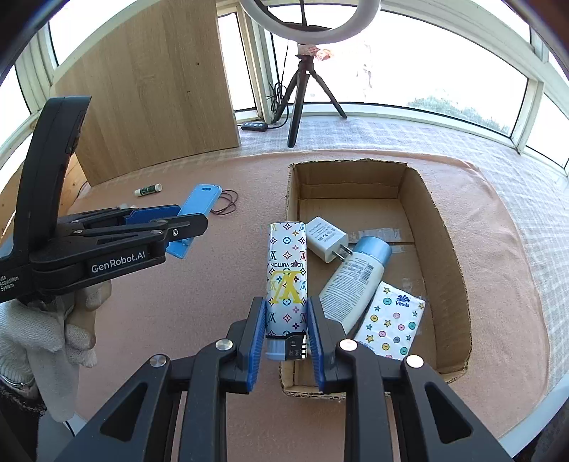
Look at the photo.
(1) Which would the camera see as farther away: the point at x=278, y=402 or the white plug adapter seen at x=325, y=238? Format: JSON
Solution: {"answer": "white plug adapter seen at x=325, y=238"}
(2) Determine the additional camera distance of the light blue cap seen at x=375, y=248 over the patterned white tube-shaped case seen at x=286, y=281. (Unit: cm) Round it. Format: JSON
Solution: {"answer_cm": 10}
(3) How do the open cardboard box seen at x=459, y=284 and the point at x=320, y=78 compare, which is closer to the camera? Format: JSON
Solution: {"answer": "open cardboard box seen at x=459, y=284"}
